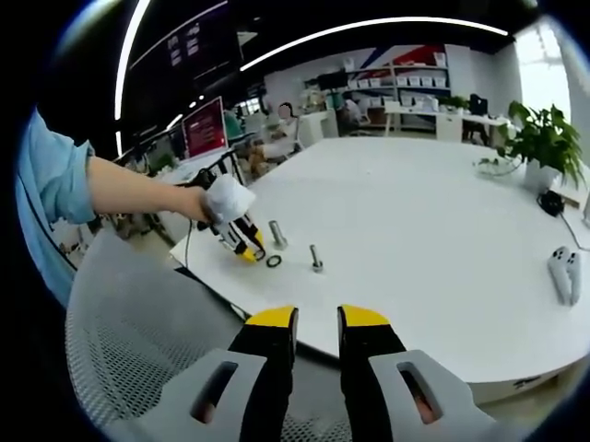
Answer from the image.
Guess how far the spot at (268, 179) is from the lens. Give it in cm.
85.4 cm
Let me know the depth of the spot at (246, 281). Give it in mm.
379 mm
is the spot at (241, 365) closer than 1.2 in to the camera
no
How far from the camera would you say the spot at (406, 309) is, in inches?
10.0 in
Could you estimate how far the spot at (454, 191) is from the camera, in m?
0.468 m
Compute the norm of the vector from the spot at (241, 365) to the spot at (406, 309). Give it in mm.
281 mm
